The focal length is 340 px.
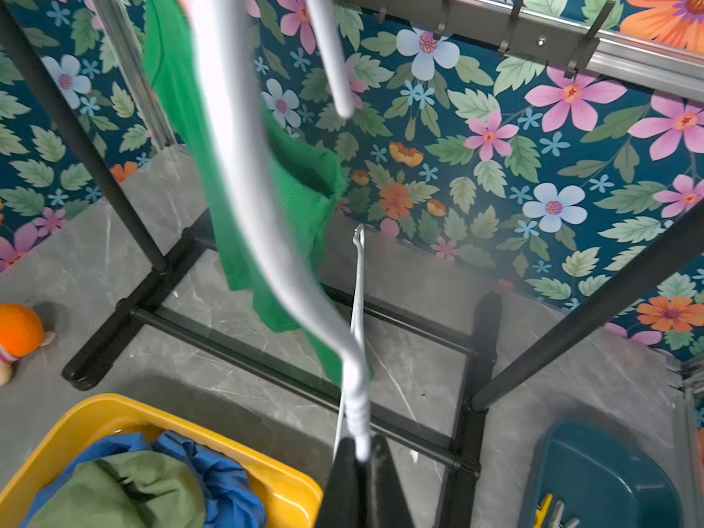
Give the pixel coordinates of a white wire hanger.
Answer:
(241, 138)

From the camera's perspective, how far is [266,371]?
0.52m

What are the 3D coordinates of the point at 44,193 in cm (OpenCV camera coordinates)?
(-61.6, -13.2, 68.5)

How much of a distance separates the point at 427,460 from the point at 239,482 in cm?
25.5

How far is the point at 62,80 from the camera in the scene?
2.072 feet

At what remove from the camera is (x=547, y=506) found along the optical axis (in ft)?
1.49

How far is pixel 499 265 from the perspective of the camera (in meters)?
0.65

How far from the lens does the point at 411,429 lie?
20.18 inches

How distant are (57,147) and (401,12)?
2.266 ft

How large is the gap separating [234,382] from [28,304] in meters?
0.39

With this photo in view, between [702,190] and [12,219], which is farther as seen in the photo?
[12,219]

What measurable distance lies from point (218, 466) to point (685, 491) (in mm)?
655

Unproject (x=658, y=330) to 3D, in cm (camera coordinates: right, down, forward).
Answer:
(52.2, 10.6, 58.1)

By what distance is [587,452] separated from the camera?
490mm

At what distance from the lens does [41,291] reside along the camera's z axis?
23.72 inches

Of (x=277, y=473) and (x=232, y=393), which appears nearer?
(x=277, y=473)

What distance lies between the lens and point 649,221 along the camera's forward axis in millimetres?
466

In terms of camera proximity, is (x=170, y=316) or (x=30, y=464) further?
(x=170, y=316)
